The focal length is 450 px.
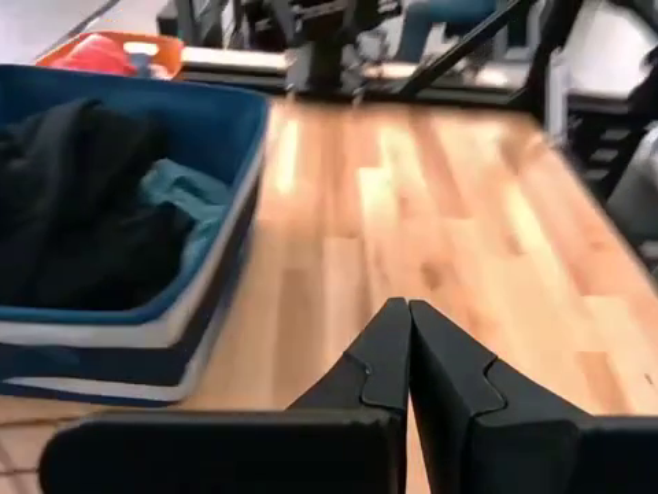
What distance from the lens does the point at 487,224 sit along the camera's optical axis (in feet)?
1.719

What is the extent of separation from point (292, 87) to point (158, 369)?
0.562 meters

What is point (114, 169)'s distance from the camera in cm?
37.9

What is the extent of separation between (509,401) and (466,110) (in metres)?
0.778

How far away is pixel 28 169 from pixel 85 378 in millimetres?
165

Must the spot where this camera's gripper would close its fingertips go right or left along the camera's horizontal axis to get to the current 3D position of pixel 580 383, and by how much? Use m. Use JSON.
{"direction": "right", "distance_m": 0.202}

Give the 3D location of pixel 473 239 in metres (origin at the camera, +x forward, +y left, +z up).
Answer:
(0.503, -0.169, 0.009)

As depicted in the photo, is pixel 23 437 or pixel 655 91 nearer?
pixel 23 437

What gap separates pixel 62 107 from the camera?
0.389 meters

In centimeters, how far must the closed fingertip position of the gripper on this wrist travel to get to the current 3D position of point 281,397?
26.6

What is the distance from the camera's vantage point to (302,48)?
0.720 m

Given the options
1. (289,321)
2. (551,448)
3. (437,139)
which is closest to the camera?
(551,448)

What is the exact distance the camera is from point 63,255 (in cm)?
33.2

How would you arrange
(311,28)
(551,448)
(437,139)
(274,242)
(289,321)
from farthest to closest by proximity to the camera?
(437,139) > (311,28) > (274,242) > (289,321) > (551,448)

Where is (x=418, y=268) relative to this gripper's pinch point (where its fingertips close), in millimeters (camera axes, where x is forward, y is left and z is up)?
(355, -76, -2)

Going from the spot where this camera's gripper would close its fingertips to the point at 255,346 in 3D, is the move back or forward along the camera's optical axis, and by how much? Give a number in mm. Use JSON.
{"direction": "forward", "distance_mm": 275}

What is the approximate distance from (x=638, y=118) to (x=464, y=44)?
390 millimetres

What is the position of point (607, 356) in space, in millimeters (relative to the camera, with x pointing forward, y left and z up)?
(391, -262, -102)

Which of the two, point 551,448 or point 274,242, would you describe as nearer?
point 551,448

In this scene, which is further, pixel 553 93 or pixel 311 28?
pixel 553 93

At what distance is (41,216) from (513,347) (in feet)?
1.299

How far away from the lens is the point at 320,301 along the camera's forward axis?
422 millimetres

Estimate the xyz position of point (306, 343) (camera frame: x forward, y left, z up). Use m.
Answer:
(0.386, 0.019, -0.084)

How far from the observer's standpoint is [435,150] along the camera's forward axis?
0.648 metres

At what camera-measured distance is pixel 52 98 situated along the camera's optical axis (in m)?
0.458

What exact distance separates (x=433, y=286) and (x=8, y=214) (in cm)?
35.7

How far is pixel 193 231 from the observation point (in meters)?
0.379
